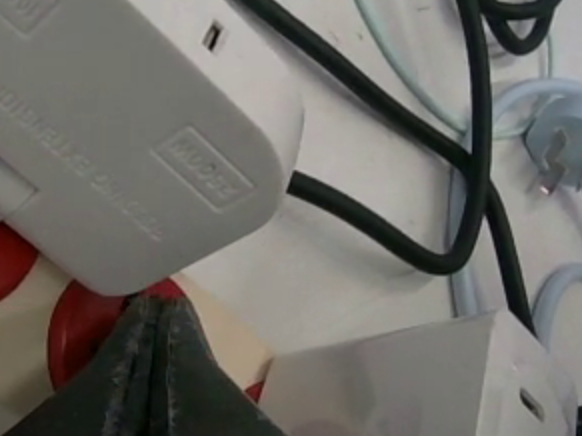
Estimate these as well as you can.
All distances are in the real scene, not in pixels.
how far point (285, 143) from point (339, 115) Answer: 15.4 centimetres
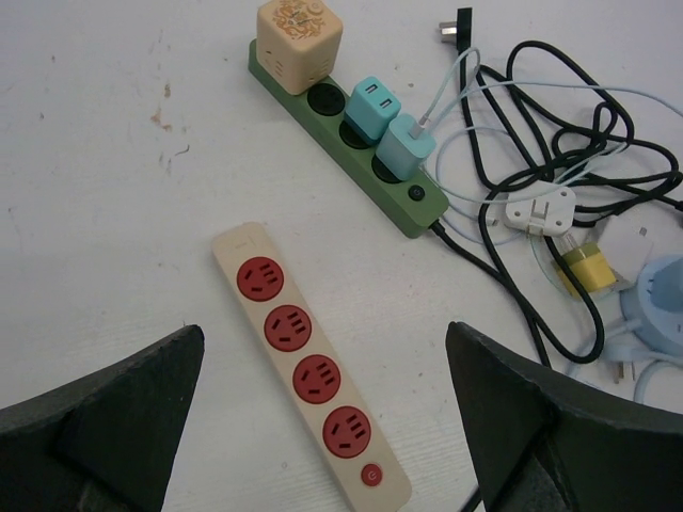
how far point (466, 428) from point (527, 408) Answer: 4.6 centimetres
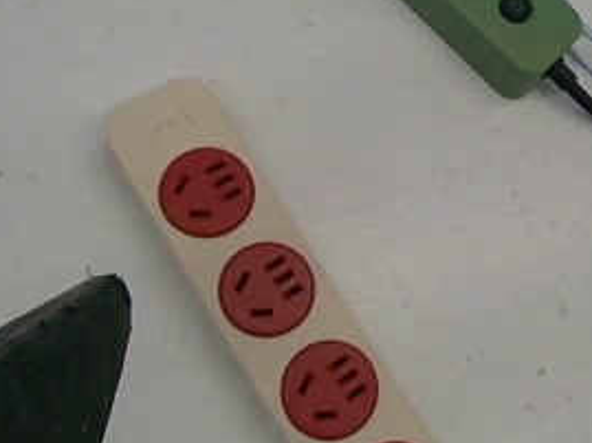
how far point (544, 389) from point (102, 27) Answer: 24.9 centimetres
